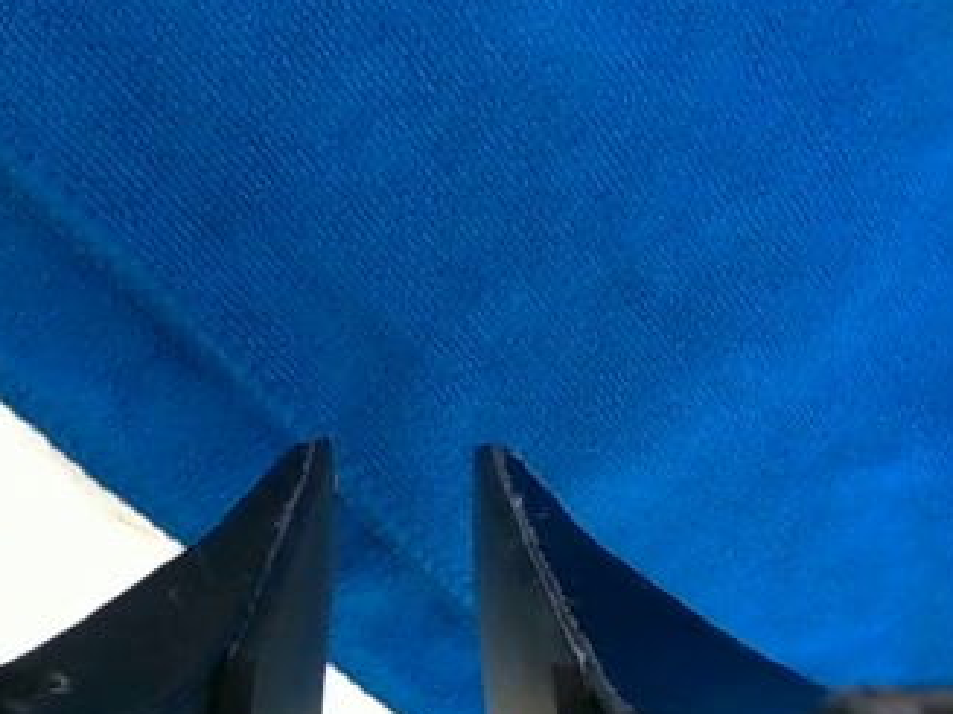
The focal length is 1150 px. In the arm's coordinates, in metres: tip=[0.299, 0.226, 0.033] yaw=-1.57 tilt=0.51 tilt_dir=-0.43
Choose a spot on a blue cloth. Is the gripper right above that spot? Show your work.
Blue cloth: at (578, 42)
Spot straight below the gripper: (368, 392)
Gap right in the picture: about 0.029 m
Gap up in the picture: about 0.050 m
Picture right, in the arm's axes = (cos(yaw), sin(yaw)) = (cos(-1.57), sin(-1.57)) = (0.001, -1.000)
Picture up, in the arm's axes = (-sin(yaw), cos(yaw)) = (1.000, 0.001)
Move = gap right * picture right + gap up * picture up = 0.029 * (0.001, -1.000) + 0.050 * (1.000, 0.001) = (0.050, -0.029) m
Goal = tip + move = (0.299, 0.226) + (0.050, -0.029) = (0.349, 0.197) m
Length of the move = sqrt(0.050^2 + (-0.029)^2) = 0.058 m
Lined up (within 0.02 m)? 0.058 >= 0.02, so no
